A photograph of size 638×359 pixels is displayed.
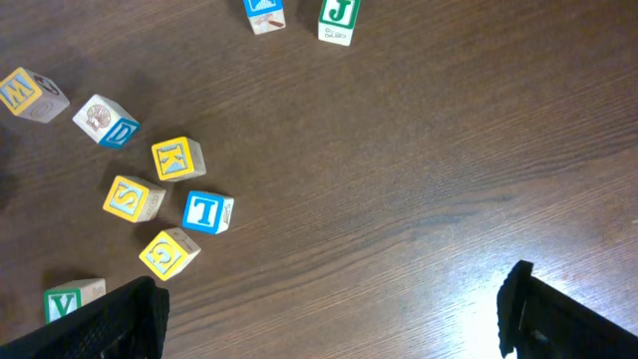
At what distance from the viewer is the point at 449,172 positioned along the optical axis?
0.966 feet

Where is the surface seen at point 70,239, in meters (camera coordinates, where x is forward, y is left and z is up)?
(0.294, 0.225, -0.056)

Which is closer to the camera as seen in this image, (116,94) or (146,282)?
(146,282)

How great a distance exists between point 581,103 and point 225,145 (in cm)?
33.2

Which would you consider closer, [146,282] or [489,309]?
[146,282]

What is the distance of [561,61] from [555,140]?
75mm

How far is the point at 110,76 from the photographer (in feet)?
0.99

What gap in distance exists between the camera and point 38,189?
0.971 ft

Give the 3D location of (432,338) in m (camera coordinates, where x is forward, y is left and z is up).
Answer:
(0.288, -0.104, -0.143)

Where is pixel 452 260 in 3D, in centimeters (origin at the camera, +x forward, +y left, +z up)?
(29.1, -12.3, -7.4)

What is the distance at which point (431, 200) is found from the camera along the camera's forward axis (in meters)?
0.29

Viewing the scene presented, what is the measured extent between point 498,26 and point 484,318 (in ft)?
0.89

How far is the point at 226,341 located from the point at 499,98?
0.33m

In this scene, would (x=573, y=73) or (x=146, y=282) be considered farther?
(x=573, y=73)

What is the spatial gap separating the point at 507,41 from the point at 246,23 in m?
0.25

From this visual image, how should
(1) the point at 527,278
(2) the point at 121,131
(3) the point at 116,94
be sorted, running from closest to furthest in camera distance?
(1) the point at 527,278
(2) the point at 121,131
(3) the point at 116,94

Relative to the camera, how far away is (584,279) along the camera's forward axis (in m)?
0.29

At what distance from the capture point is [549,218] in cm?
29.2

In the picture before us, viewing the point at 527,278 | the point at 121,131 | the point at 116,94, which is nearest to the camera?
the point at 527,278

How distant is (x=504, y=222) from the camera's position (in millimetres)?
292

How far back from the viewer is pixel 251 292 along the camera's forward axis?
0.953 ft

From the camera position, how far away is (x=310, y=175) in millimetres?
295

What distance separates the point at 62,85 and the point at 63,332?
329 millimetres
